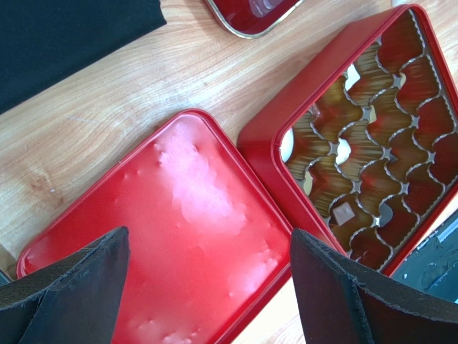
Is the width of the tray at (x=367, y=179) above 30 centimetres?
no
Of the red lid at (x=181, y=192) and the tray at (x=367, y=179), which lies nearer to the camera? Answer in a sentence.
The red lid is the nearer one.
